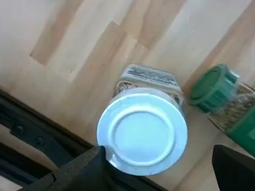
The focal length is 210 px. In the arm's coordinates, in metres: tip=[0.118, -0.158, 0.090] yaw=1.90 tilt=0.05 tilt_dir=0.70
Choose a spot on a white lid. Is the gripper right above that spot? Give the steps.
White lid: pixel (141, 130)
Going straight down, the gripper lands at: (159, 153)
Gap right in the picture ≈ -0.009 m
Gap up in the picture ≈ 0.014 m
Picture right, in the arm's axes = (cos(yaw), sin(yaw)) = (cos(1.90), sin(1.90)) = (-0.323, 0.946)
Picture up, in the arm's axes = (-sin(yaw), cos(yaw)) = (-0.946, -0.323)
Move = gap right * picture right + gap up * picture up = -0.009 * (-0.323, 0.946) + 0.014 * (-0.946, -0.323) = (-0.010, -0.013) m
New position = tip + move = (0.118, -0.158) + (-0.010, -0.013) = (0.108, -0.171) m
Distance to move = sqrt((-0.010)^2 + (-0.013)^2) = 0.016 m
Lined up (within 0.02 m)? 0.016 < 0.02, so yes
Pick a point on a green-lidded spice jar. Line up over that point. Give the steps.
Green-lidded spice jar: pixel (250, 115)
Going straight down, the gripper lands at: (159, 153)
Gap right in the picture ≈ 0.081 m
Gap up in the picture ≈ -0.005 m, ignoring height (the point only appears above the landing spot because of the viewpoint)
Picture right, in the arm's axes = (cos(yaw), sin(yaw)) = (cos(1.90), sin(1.90)) = (-0.323, 0.946)
Picture up, in the arm's axes = (-sin(yaw), cos(yaw)) = (-0.946, -0.323)
Move = gap right * picture right + gap up * picture up = 0.081 * (-0.323, 0.946) + (-0.005) * (-0.946, -0.323) = (-0.021, 0.078) m
New position = tip + move = (0.118, -0.158) + (-0.021, 0.078) = (0.097, -0.080) m
Distance to move = sqrt((-0.021)^2 + 0.078^2) = 0.081 m
Lined up to begin with (within 0.02 m)? 0.081 >= 0.02, so no
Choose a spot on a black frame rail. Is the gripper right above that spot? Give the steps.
Black frame rail: pixel (9, 113)
Going straight down, the gripper lands at: (159, 153)
Gap right in the picture ≈ -0.126 m
Gap up in the picture ≈ -0.010 m, ignoring height (the point only appears above the landing spot because of the viewpoint)
Picture right, in the arm's axes = (cos(yaw), sin(yaw)) = (cos(1.90), sin(1.90)) = (-0.323, 0.946)
Picture up, in the arm's axes = (-sin(yaw), cos(yaw)) = (-0.946, -0.323)
Move = gap right * picture right + gap up * picture up = -0.126 * (-0.323, 0.946) + (-0.010) * (-0.946, -0.323) = (0.050, -0.116) m
New position = tip + move = (0.118, -0.158) + (0.050, -0.116) = (0.168, -0.274) m
Distance to move = sqrt(0.050^2 + (-0.116)^2) = 0.126 m
Lined up (within 0.02 m)? 0.126 >= 0.02, so no
